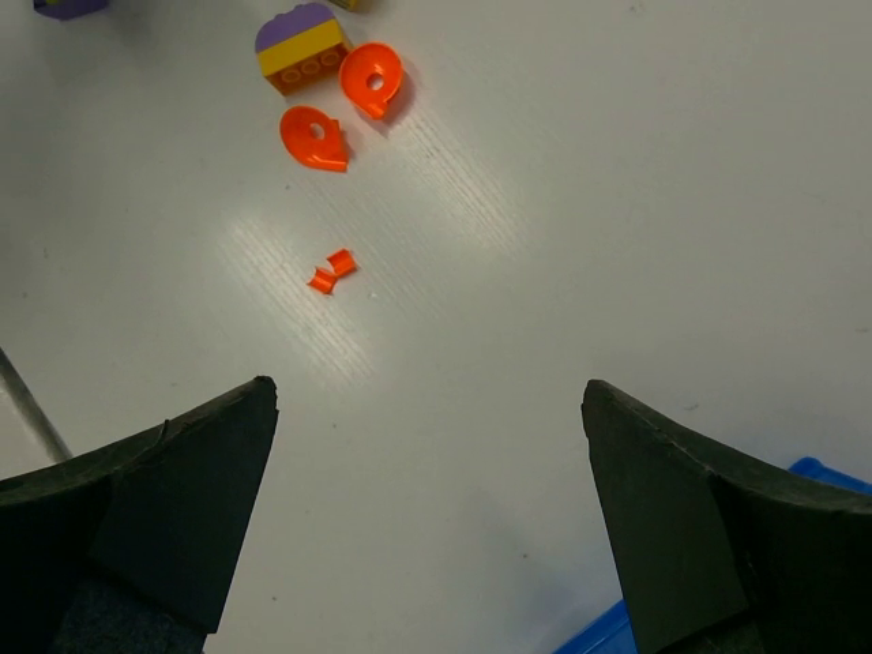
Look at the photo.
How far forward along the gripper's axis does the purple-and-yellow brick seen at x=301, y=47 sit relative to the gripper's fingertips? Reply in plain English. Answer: 310mm from the fingertips.
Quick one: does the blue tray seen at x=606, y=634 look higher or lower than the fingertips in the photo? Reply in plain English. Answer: In the photo, the blue tray seen at x=606, y=634 appears lower than the fingertips.
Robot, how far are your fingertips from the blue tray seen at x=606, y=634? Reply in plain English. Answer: I estimate 278mm.
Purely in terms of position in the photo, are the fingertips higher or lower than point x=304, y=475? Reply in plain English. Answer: In the photo, the fingertips appear higher than point x=304, y=475.
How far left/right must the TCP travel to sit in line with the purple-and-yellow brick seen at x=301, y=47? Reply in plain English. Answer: Looks like 100mm left.
